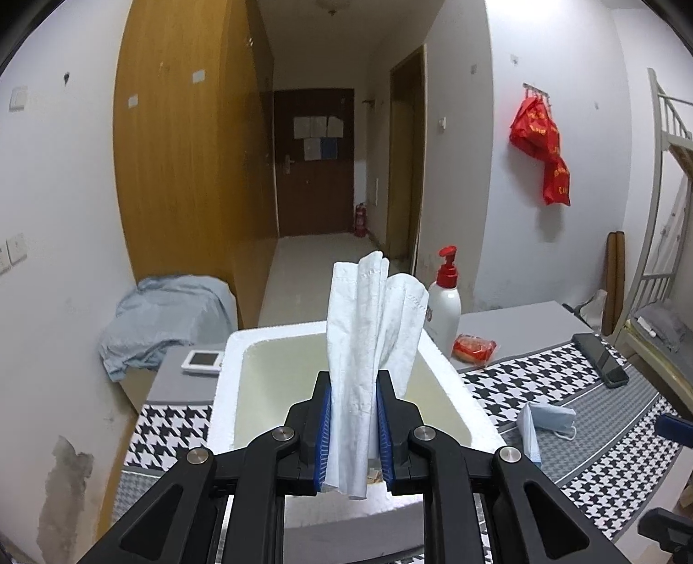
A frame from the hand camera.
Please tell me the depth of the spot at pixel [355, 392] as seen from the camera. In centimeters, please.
The depth is 10.7 cm.
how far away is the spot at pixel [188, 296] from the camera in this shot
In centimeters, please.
Roughly 112.8 cm from the viewpoint.
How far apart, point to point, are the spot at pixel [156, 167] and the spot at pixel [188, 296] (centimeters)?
It's about 64.4 cm.
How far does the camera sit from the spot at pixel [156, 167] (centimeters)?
The depth is 102.8 cm.
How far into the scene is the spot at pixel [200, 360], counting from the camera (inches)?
Roughly 16.3 in from the viewpoint.
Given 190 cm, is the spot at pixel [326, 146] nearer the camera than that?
no
